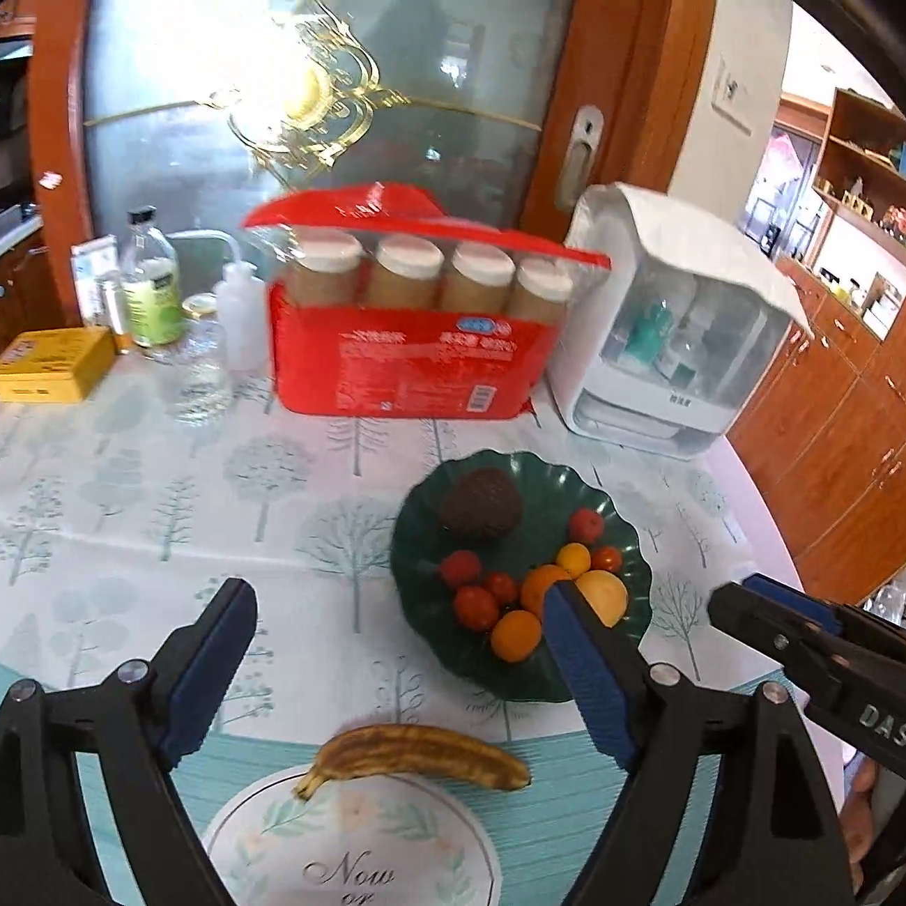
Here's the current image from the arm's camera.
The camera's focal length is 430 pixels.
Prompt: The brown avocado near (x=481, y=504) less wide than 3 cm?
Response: no

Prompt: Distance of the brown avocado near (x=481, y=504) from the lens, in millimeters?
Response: 340 mm

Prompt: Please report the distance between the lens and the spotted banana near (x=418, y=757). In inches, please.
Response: 8.9 in

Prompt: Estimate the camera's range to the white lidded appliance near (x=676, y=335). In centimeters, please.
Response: 38.6 cm

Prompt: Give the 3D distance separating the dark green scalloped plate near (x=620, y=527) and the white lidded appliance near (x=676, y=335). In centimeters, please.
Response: 22.7 cm

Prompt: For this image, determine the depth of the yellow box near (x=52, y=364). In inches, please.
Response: 15.5 in

